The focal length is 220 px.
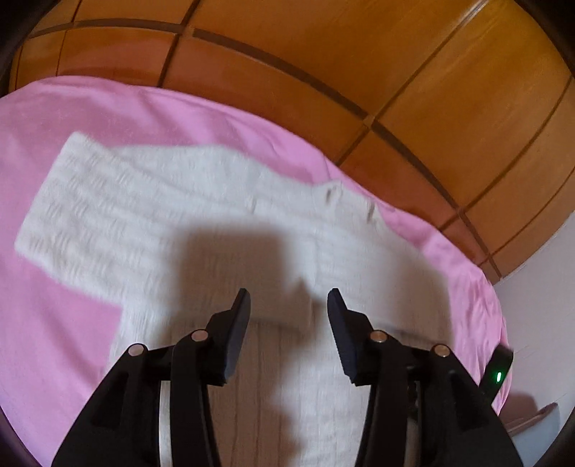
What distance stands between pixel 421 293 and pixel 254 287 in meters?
0.254

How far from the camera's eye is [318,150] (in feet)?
1.210

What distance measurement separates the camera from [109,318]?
0.348ft

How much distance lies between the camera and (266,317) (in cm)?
16.3

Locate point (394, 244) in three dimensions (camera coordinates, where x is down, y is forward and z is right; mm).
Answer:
(3, 317, 169)

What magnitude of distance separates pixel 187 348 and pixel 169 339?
7.5 centimetres

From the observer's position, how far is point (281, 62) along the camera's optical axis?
268mm

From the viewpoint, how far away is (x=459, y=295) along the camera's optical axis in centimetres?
45.7

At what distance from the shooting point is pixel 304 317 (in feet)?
0.580

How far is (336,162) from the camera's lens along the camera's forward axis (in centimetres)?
40.9

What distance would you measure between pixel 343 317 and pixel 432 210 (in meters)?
0.529

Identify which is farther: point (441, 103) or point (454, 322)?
point (454, 322)

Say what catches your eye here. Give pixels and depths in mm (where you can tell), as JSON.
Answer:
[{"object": "green light", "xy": [498, 378]}, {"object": "wooden panelled headboard", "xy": [395, 72], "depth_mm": 256}, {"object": "pink sheet", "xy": [108, 104]}, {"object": "white knitted sweater", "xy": [151, 212], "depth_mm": 158}]

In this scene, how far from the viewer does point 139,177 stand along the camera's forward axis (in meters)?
0.164

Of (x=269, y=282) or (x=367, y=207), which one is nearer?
(x=269, y=282)

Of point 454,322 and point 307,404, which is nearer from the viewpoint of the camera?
point 307,404

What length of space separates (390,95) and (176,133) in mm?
347

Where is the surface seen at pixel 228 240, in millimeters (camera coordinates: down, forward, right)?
(-1, 183, -49)
